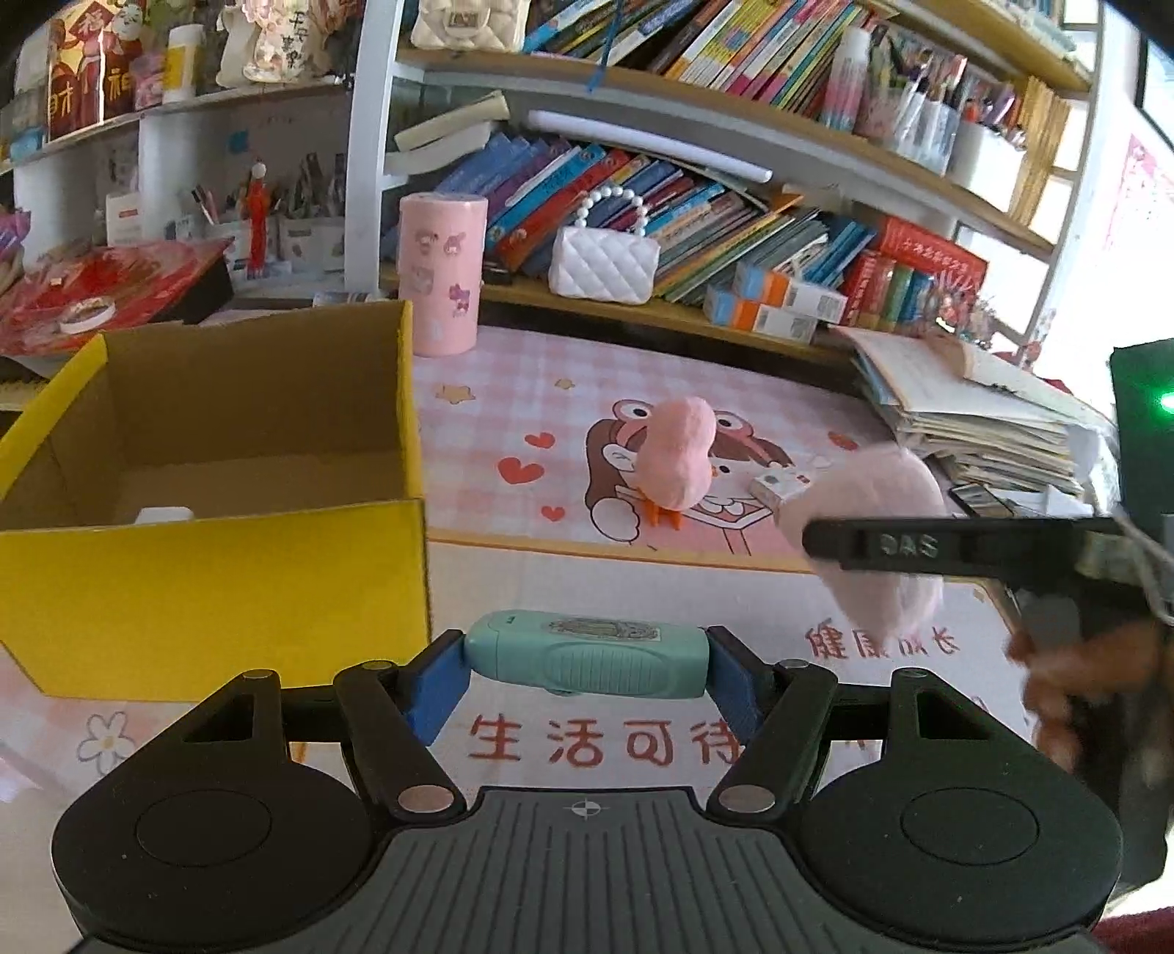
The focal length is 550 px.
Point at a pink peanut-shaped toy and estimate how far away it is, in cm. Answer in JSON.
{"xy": [679, 463], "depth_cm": 35.6}
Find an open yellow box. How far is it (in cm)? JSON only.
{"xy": [213, 588], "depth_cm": 16.9}
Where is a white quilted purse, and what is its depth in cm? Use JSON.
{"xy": [604, 263], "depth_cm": 60.1}
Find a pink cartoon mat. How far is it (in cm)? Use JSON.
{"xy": [558, 412], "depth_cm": 48.5}
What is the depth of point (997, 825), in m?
0.044
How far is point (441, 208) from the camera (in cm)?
44.2
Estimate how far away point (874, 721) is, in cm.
8.3
